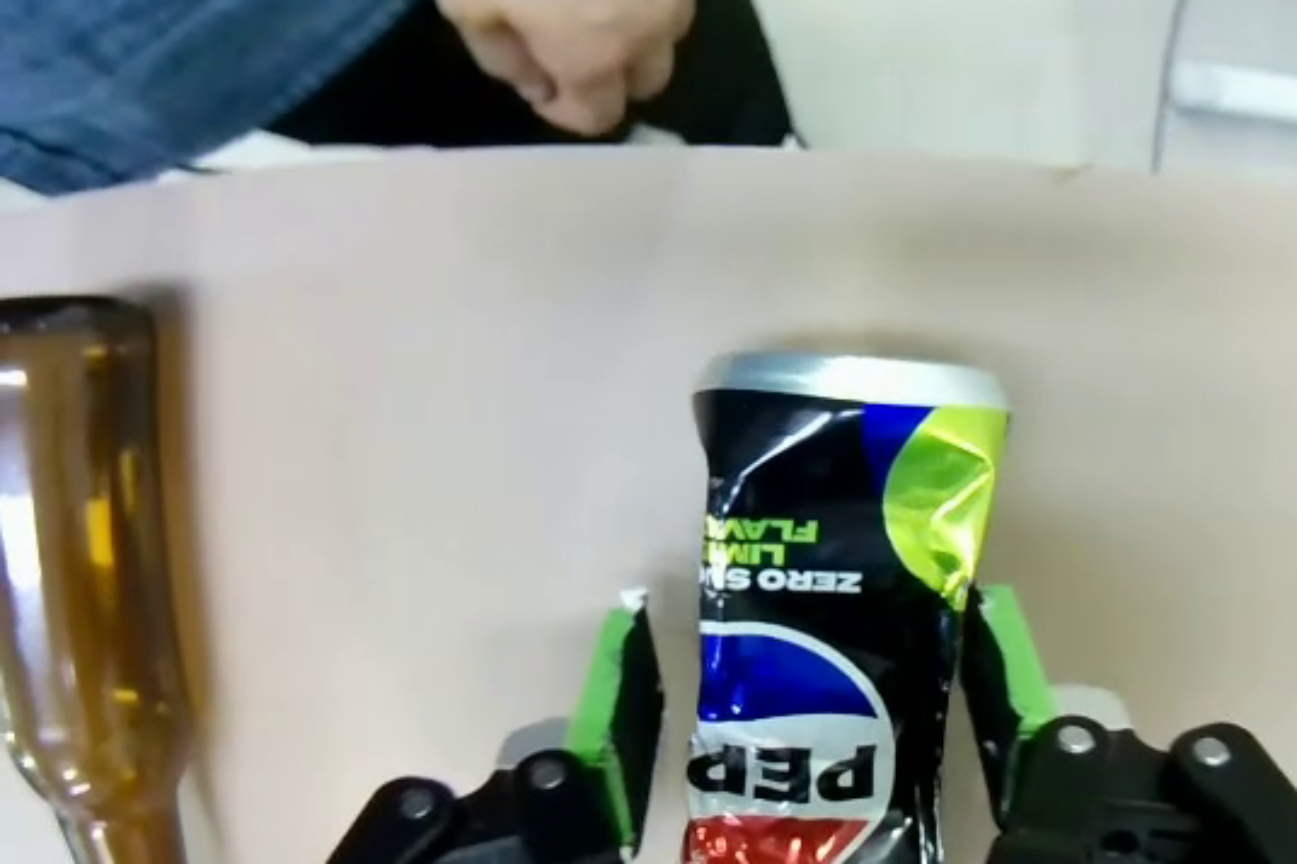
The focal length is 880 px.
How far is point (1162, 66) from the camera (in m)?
0.900
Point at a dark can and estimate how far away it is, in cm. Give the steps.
Pixel: (852, 461)
Edges: (702, 649), (954, 661)
Size in the image = sqrt((954 - 702)^2 + (661 - 649)^2) = 252 px
True size ≈ 3.6 cm
Distance from the camera = focal length * true size / size in the image = 880 * 3.6 / 252 = 12.6 cm
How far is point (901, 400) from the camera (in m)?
0.120
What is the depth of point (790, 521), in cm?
12.0
